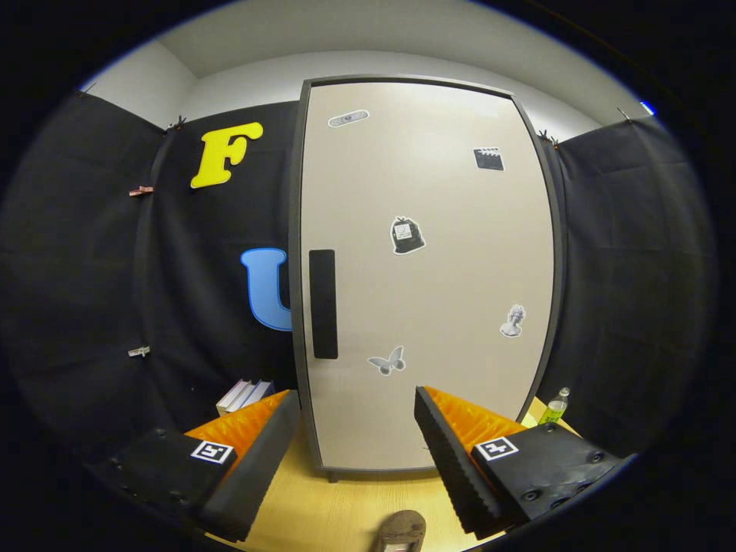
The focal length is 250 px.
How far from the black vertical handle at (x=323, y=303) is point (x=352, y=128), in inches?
Around 11.3 inches.

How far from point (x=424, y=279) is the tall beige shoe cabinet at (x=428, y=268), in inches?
Around 0.6 inches.

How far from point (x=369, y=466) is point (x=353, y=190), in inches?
Around 21.0 inches.

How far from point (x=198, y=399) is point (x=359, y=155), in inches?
Around 42.9 inches.

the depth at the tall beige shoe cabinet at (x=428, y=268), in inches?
I'd estimate 12.1 inches.

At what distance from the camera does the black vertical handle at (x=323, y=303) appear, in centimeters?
Somewhere near 31.6 centimeters.

